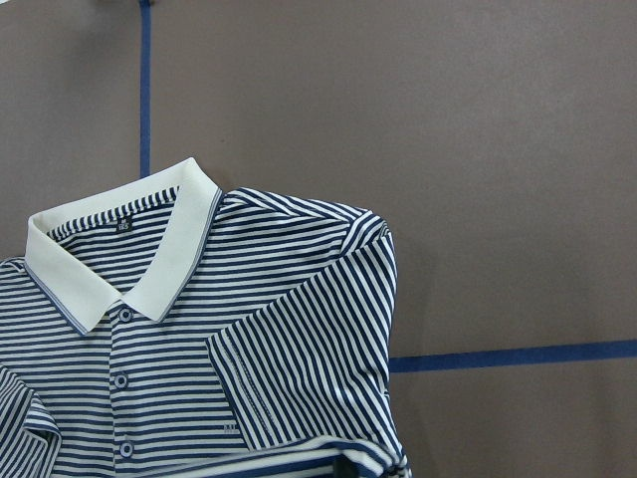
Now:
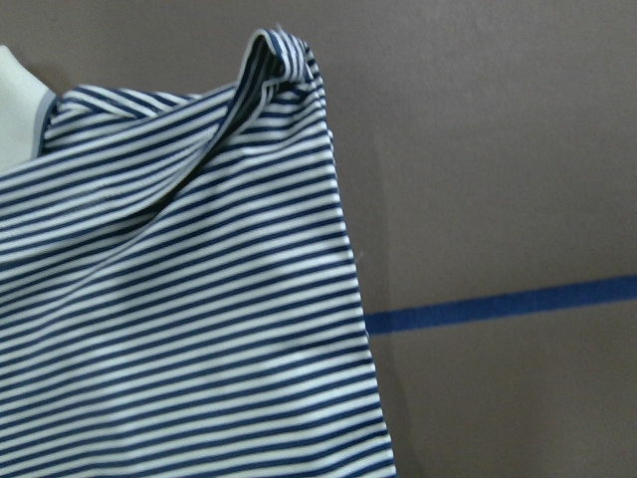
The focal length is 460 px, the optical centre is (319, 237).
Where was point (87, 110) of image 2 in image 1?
[244, 203]
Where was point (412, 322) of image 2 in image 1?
[437, 365]
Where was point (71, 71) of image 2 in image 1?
[233, 177]
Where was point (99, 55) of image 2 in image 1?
[253, 170]
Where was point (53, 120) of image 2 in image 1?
[221, 208]
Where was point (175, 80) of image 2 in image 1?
[300, 191]
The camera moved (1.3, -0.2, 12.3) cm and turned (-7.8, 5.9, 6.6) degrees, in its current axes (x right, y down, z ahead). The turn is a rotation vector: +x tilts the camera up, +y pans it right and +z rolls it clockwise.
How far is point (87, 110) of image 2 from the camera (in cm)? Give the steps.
Same point in image 1: (244, 203)
Lens distortion: small
Without the rotation = (244, 203) rotated by (7.8, -5.9, -6.6) degrees = (185, 150)
Disparity in x = 185 - 87 = 98 px
Pixels from centre = 185 - 319 = -134 px
Depth = (focal length · move right - pixels from centre · move ahead) / disparity = (460 · 1.3 - (-134) · 12.3) / 98 = (598 - (-1648.2)) / 98 = 2246.2 / 98 = 22.9 cm
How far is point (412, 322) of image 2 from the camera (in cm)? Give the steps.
Same point in image 1: (437, 365)
Lens distortion: small
Without the rotation = (437, 365) rotated by (7.8, -5.9, -6.6) degrees = (395, 287)
Disparity in y = 287 - 322 = -35 px
Pixels from centre = 287 - 237 = 50 px
Depth = (focal length · move down - pixels from centre · move ahead) / disparity = (460 · (-0.2) - 50 · 12.3) / (-35) = (-92 - 615) / (-35) = -707 / (-35) = 20.2 cm
